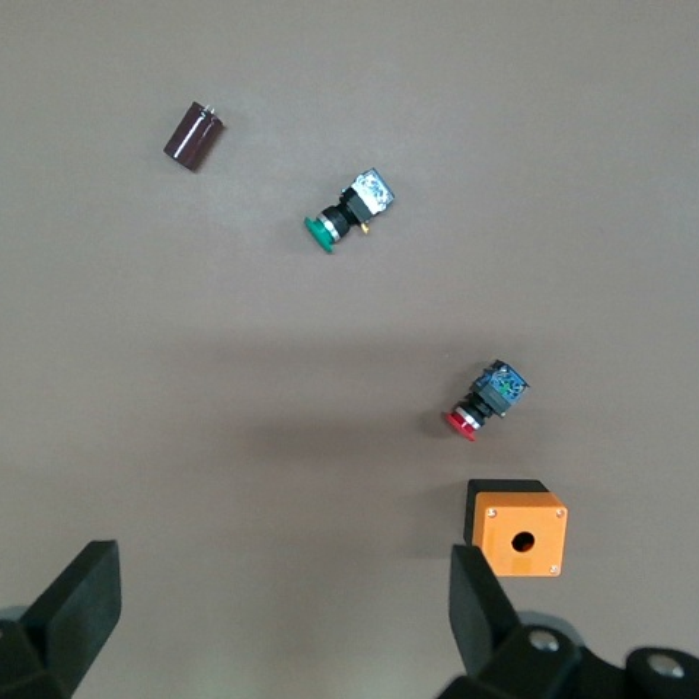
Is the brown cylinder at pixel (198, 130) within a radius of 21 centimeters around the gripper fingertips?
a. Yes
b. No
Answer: b
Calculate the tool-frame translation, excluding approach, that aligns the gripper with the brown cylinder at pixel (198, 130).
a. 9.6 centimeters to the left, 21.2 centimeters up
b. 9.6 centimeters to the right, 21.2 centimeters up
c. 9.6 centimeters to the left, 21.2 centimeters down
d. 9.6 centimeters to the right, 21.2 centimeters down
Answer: a
